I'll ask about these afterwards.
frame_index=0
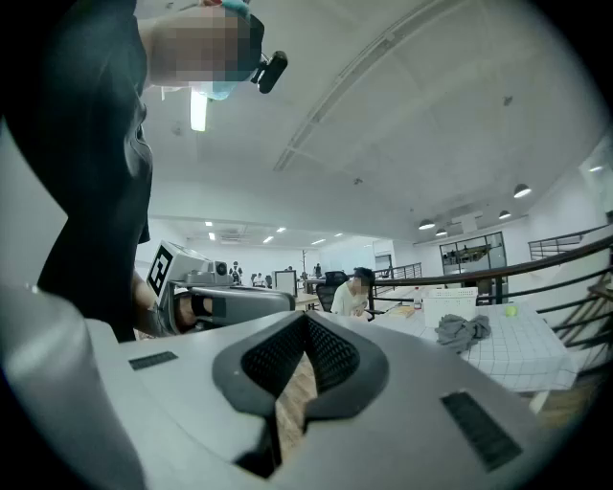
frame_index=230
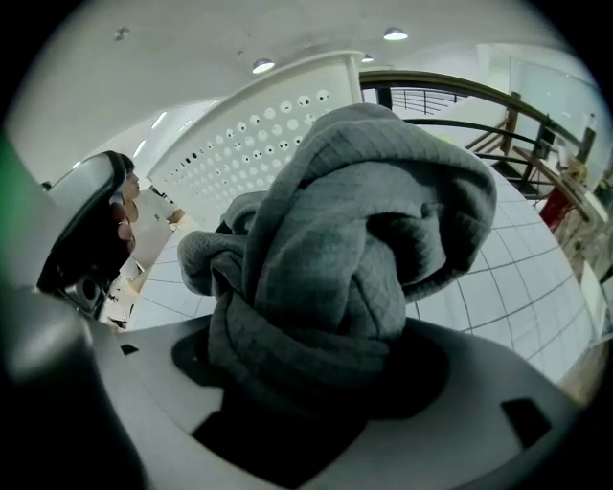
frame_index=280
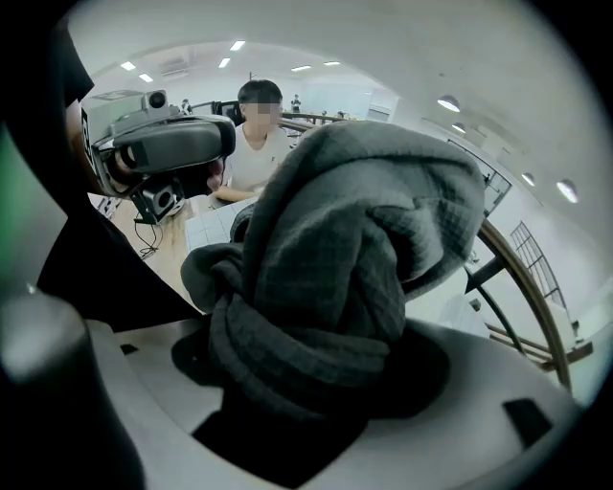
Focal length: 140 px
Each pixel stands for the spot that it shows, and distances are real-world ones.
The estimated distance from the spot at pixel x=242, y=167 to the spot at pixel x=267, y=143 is 0.20m.
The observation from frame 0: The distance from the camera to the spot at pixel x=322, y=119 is 1.82m.
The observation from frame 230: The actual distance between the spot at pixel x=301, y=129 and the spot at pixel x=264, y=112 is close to 0.10m.
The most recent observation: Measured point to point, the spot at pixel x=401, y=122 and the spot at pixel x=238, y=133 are 6.03m apart.
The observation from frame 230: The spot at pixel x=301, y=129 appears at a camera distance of 0.29m.
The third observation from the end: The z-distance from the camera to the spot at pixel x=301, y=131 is 2.02m.
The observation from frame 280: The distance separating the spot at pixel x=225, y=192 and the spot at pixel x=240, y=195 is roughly 0.09m.
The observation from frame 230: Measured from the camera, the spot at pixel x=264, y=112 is 0.26m away.
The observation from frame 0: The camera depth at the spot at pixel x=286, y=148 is 2.34m.
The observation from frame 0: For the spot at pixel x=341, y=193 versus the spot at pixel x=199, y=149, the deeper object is the spot at pixel x=341, y=193.
